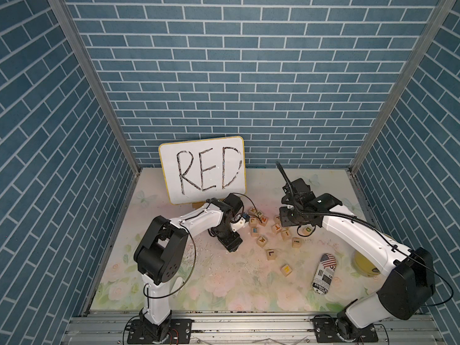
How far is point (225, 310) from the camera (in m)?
0.80
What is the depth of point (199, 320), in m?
0.79
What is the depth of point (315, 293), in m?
0.82
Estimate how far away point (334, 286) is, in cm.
85.2
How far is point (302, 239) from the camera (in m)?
0.97
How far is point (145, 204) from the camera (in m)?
1.09
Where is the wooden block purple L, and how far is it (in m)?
(271, 254), 0.897 m
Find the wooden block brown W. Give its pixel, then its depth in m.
(261, 240), 0.937 m
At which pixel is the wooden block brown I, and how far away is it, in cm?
(286, 234), 96.0 cm
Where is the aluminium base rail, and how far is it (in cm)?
(219, 341), 74.4 cm
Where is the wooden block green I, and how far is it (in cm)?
(296, 241), 93.8 cm
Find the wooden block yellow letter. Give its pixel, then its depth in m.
(286, 270), 0.858 m
